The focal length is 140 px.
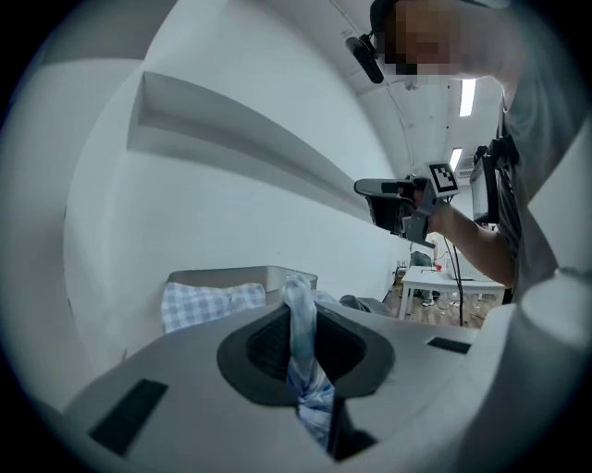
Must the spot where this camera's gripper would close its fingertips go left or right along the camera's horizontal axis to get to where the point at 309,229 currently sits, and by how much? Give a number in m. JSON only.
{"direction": "right", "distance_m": 0.054}

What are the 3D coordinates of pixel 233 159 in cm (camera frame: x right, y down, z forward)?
(-22.8, -26.9, 43.6)

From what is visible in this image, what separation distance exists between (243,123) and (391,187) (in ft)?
1.540

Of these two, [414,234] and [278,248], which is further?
[278,248]

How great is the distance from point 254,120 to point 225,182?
0.226 m

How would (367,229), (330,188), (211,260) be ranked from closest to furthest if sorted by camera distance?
(211,260), (330,188), (367,229)

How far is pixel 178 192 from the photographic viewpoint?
321 mm

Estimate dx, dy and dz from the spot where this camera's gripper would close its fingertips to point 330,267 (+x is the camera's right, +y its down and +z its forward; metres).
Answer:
(0.211, 0.165, 0.790)

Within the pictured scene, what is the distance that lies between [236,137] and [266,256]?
1.565 feet

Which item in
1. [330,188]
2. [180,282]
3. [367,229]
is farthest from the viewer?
[367,229]

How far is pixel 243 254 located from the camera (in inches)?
19.02

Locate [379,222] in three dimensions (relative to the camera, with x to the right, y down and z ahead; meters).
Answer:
(0.179, -0.027, 0.279)

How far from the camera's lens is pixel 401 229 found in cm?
24.9

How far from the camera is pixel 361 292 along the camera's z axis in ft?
4.503

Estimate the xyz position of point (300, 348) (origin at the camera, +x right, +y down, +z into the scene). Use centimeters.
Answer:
(0.2, 8.0, 8.2)

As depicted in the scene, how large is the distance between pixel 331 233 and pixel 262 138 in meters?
0.669

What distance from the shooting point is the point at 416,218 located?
0.694 feet

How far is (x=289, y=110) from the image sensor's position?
41.7 cm

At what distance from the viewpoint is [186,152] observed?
32.2 centimetres

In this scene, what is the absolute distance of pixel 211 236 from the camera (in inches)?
15.74

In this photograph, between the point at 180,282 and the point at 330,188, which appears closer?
the point at 180,282

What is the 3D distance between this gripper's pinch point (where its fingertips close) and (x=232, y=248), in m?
0.414

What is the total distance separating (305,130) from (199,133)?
0.387 meters

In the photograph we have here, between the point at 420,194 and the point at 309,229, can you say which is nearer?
the point at 420,194

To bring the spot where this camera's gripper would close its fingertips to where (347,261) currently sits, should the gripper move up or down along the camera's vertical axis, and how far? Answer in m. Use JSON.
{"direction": "down", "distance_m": 0.167}

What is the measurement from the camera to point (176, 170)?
12.10 inches

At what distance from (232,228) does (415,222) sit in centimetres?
50.1
